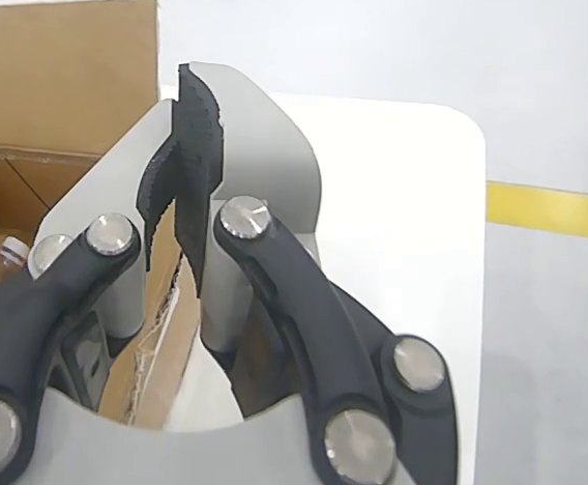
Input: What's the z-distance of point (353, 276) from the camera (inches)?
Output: Somewhere near 18.5 in.
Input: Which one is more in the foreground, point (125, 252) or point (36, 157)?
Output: Point (125, 252).
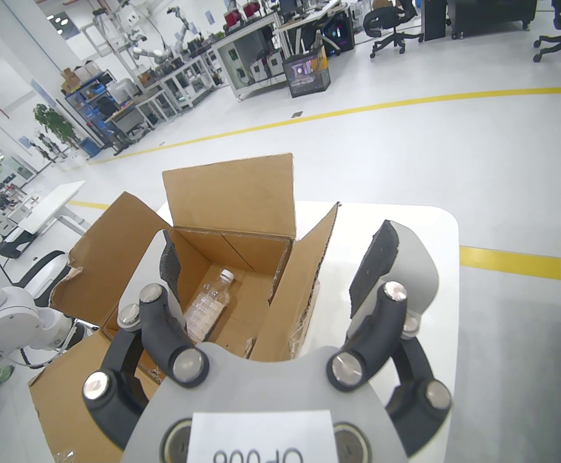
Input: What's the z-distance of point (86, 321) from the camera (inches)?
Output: Somewhere near 12.7 in.
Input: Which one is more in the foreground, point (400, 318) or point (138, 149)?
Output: Point (400, 318).
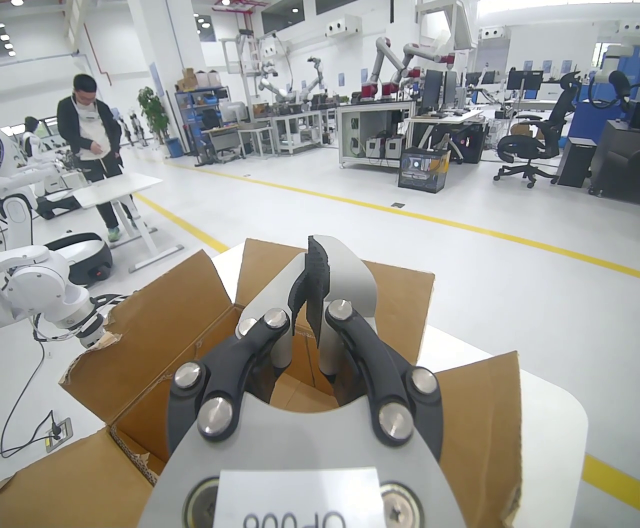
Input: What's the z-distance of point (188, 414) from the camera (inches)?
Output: Somewhere near 2.4 in.
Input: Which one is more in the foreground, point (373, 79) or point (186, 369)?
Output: Point (186, 369).
